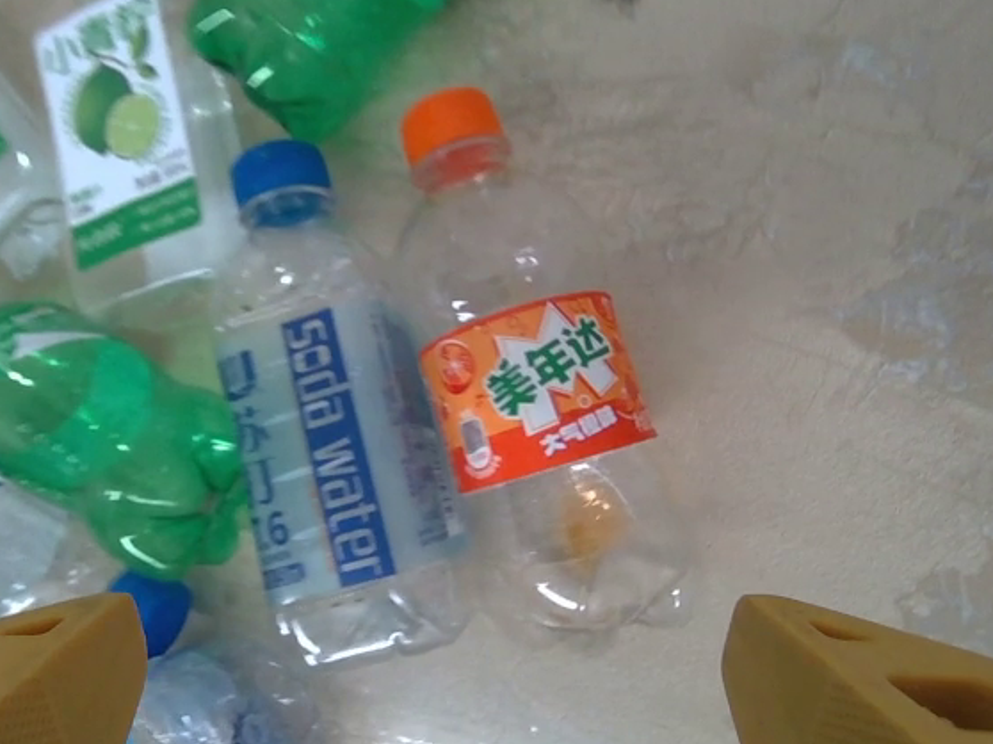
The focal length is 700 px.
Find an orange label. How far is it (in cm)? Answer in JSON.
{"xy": [532, 383], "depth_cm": 17.4}
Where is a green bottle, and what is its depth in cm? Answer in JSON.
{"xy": [59, 404], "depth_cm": 22.4}
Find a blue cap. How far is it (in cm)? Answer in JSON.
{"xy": [161, 600], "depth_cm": 23.5}
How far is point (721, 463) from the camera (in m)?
0.213
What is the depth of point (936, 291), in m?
0.200
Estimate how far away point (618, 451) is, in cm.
17.4
